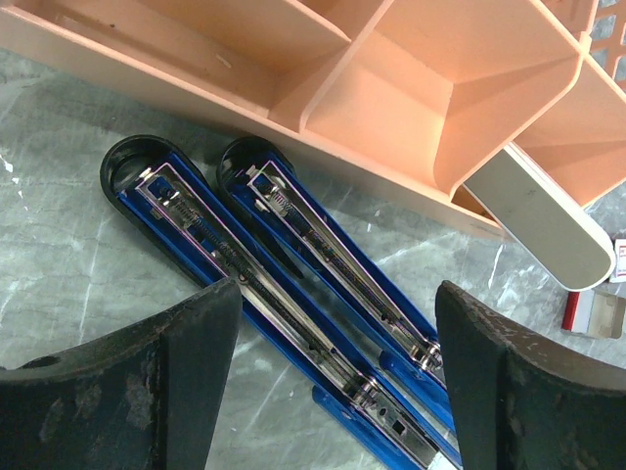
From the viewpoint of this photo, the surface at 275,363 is 19.8 centimetres away.
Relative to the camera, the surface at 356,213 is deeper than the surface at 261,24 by 7.5 centimetres.
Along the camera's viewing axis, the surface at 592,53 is 22.3 centimetres out.
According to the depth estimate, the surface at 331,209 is 20.4 centimetres from the camera.
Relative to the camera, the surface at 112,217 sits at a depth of 15.9 centimetres.
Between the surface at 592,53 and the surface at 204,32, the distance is 20.9 centimetres.
